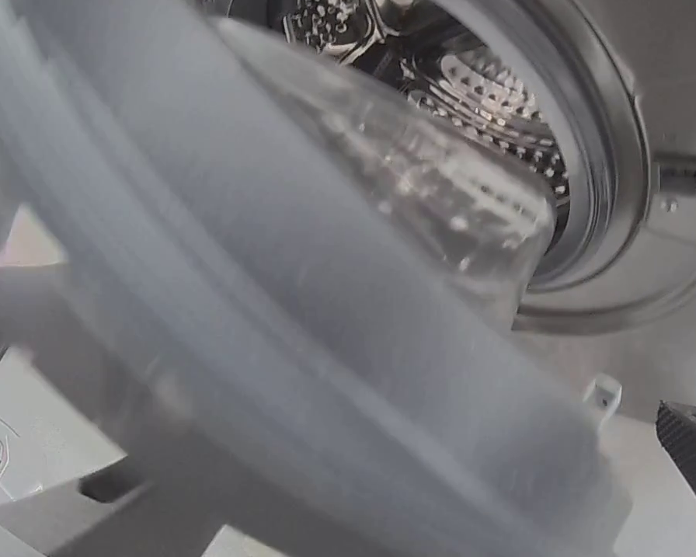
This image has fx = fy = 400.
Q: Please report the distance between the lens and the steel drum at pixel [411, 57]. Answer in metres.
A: 0.551 m
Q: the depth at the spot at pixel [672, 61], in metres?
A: 0.096 m
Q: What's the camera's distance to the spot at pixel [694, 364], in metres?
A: 0.247 m
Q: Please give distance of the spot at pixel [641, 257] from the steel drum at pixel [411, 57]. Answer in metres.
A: 0.492 m
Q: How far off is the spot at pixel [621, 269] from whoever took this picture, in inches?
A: 8.4 in
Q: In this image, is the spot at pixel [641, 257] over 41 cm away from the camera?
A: no
